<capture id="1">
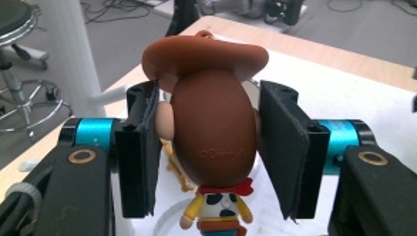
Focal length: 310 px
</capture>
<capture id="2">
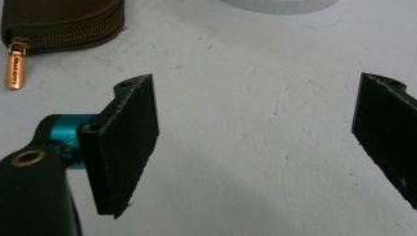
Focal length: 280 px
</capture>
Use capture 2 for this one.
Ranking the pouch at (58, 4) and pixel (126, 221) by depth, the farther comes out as the pouch at (58, 4).
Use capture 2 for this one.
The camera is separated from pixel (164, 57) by 22cm.
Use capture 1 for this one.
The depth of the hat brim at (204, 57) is 10cm.
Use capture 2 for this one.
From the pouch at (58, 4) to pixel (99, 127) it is 18cm.
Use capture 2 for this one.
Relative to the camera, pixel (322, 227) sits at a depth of 14cm.
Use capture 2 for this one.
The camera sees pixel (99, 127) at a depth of 8cm.
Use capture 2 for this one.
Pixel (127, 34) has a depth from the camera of 24cm.
